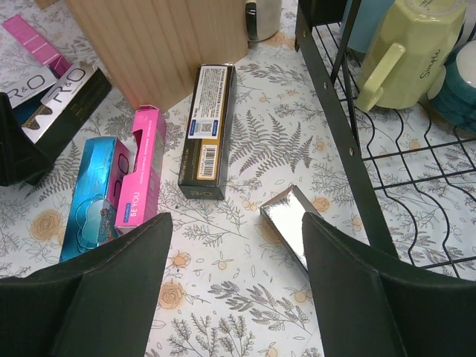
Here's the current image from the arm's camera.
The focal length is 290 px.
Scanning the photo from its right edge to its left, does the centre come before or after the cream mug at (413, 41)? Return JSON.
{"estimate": "after"}
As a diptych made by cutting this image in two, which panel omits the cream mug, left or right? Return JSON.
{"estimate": "left"}
